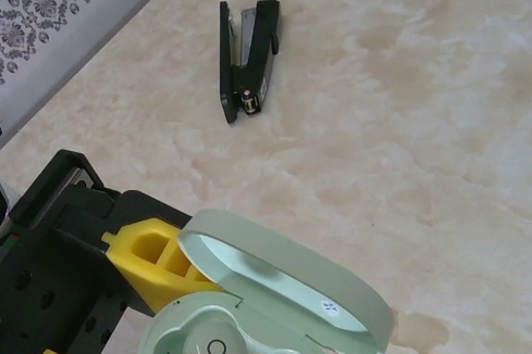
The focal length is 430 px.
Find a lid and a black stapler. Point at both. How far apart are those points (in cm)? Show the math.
Lid: pixel (354, 314), depth ≈ 8.8 cm
Black stapler: pixel (245, 79), depth ≈ 39.5 cm
Difference across the image ≈ 15.0 cm
Depth difference = 39.5 − 8.8 = 30.7 cm
Distance = √(difference across the image² + depth difference²) = √(15.0² + 30.7²) = 34.2 cm
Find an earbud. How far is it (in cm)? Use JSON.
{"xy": [211, 351], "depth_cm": 10.1}
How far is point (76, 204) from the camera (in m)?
0.143
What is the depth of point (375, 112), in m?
0.355
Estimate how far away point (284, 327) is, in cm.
12.0
